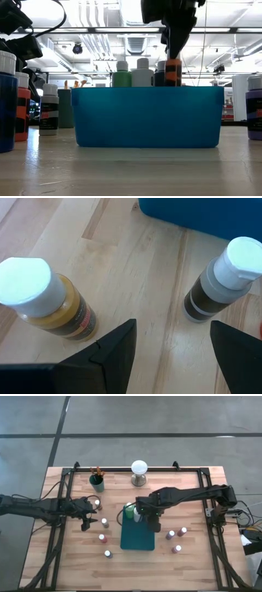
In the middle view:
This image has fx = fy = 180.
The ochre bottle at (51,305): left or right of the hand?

Left

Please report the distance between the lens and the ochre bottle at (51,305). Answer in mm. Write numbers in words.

Ninety-five millimetres

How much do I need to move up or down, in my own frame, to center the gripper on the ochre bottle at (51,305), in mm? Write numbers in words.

Eighteen millimetres up

